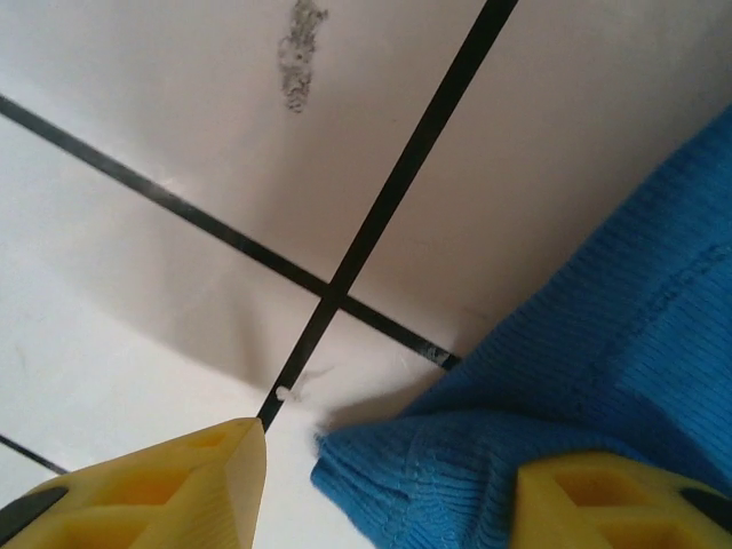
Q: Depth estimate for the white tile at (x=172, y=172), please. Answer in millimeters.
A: 87
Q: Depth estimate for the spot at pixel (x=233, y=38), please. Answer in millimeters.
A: 74
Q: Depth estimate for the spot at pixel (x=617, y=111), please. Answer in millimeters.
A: 67
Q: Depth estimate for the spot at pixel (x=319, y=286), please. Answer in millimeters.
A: 90
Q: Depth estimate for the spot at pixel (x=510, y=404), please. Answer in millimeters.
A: 86
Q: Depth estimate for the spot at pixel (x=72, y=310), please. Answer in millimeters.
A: 107
